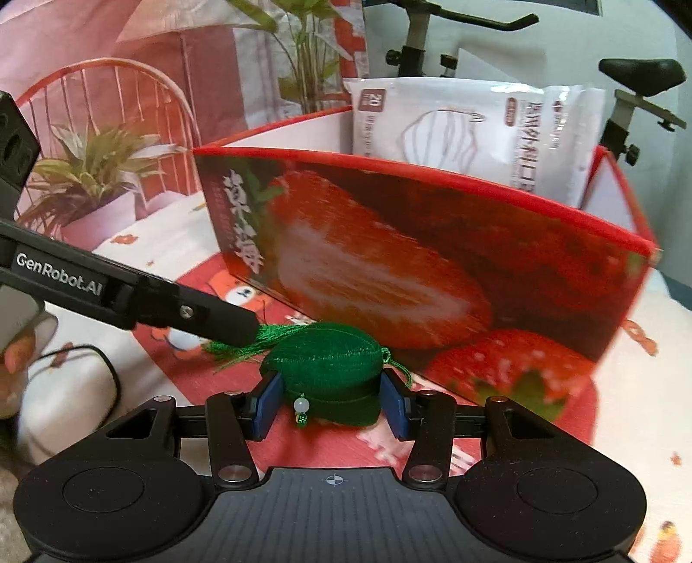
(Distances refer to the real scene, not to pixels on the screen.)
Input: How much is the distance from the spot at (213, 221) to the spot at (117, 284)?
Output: Estimated: 193 mm.
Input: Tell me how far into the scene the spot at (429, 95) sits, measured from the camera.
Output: I'd estimate 263 mm.
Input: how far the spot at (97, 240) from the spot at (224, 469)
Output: Straight line: 536 mm.
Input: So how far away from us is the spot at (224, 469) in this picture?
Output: That's 58 mm.
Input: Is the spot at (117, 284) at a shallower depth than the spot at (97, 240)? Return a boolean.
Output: True
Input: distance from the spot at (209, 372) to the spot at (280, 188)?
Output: That's roughly 135 mm.
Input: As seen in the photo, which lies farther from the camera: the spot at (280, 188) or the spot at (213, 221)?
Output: The farther one is the spot at (213, 221).
